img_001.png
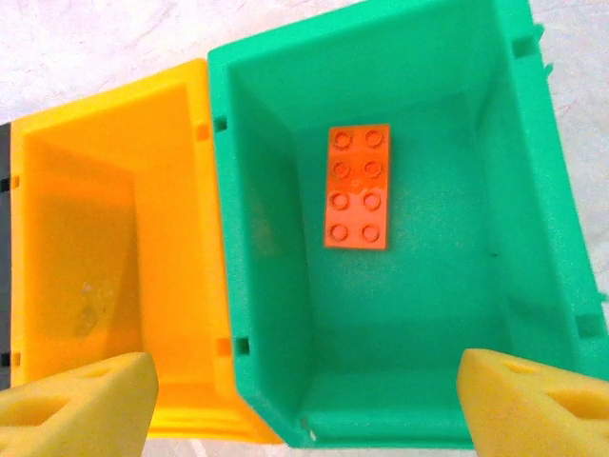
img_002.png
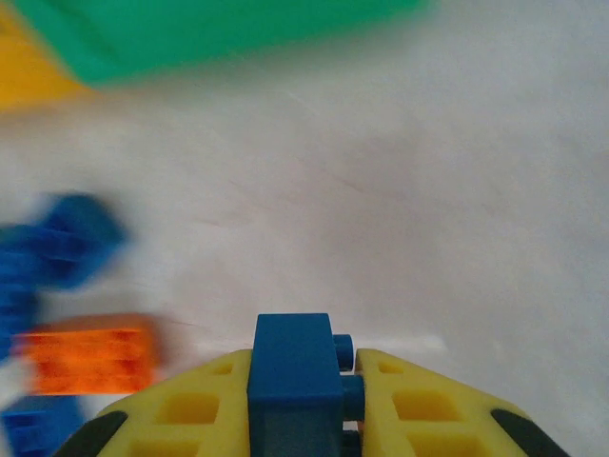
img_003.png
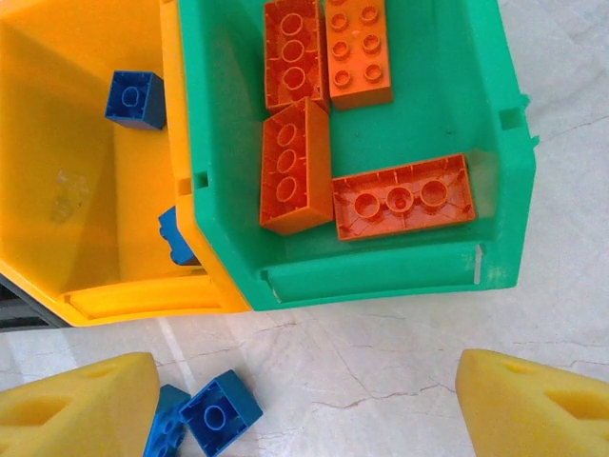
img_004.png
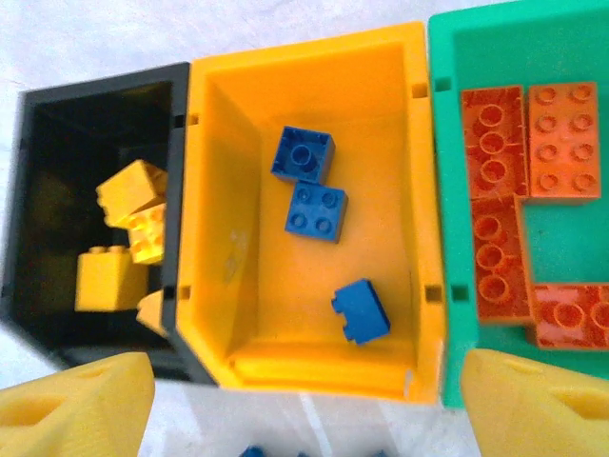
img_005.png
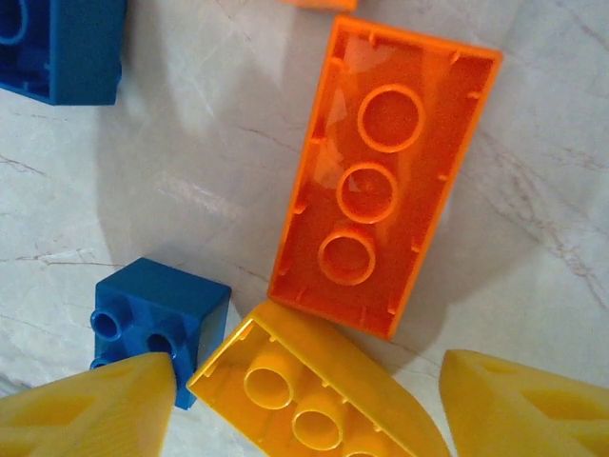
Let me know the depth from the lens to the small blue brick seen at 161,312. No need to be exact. 0.10 m
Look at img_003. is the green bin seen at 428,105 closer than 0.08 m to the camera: No
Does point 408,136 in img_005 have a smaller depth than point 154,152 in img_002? Yes
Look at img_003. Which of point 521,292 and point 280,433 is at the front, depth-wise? Point 521,292
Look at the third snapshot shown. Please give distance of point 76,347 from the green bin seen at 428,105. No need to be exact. 0.28 m
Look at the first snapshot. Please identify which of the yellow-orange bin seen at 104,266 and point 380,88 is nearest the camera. Point 380,88
